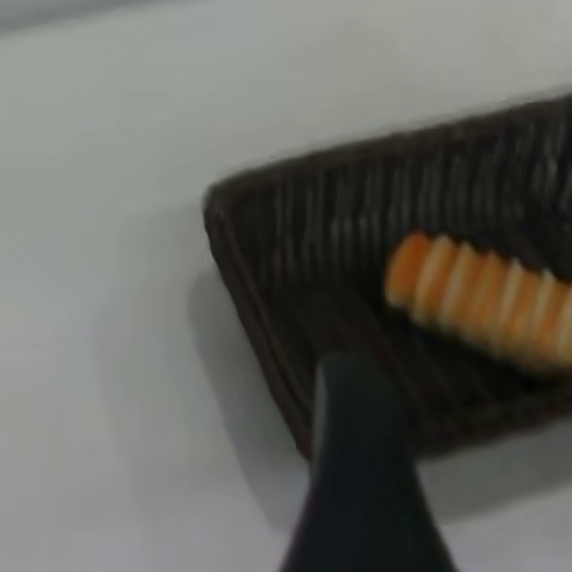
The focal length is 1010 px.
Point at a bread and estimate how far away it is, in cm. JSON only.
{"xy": [513, 308], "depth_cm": 60.6}
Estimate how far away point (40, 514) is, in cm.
57.8
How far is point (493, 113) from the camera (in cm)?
66.2
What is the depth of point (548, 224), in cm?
70.4
